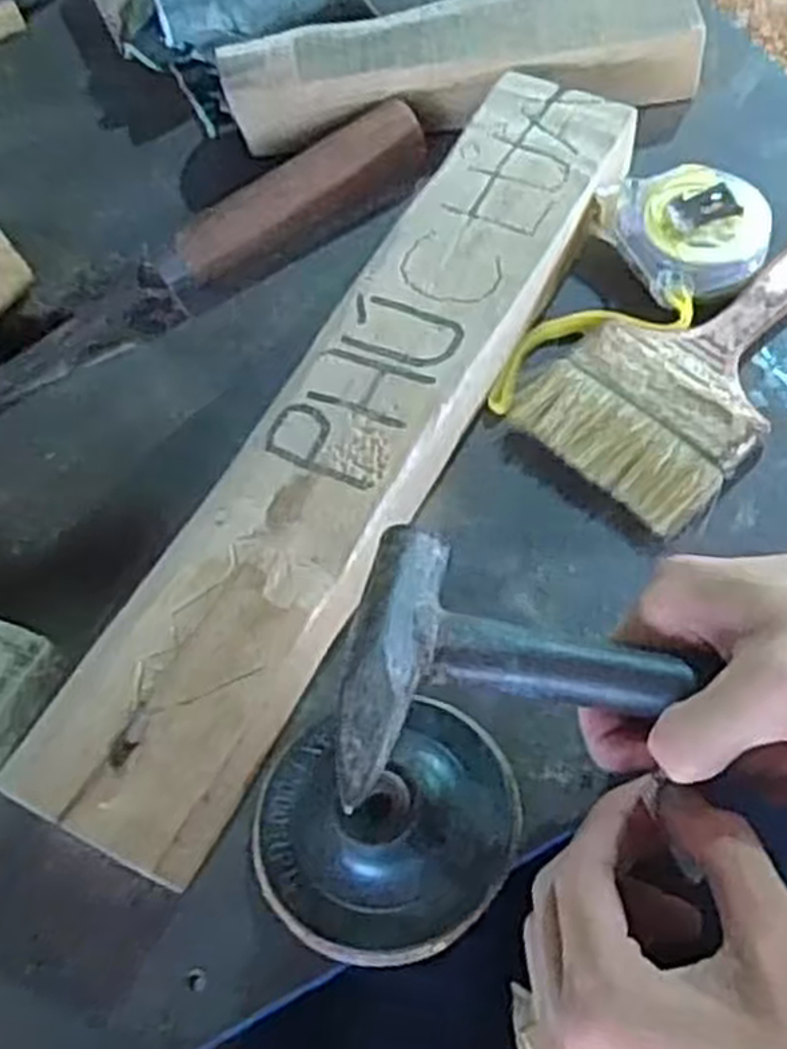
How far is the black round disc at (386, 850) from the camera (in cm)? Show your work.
Edge pixels: (251, 827), (522, 827)
True span ≈ 9.3 cm
Span in the image = 522 − 251 = 271 px
Focal length ≈ 1010 px
Distance = focal length × true span ÷ span in the image = 1010 × 9.3 ÷ 271 = 34.7 cm
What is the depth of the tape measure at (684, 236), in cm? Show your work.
Edge pixels: (598, 229), (773, 229)
True span ≈ 8.1 cm
Span in the image = 773 − 598 = 175 px
Distance = focal length × true span ÷ span in the image = 1010 × 8.1 ÷ 175 = 46.7 cm
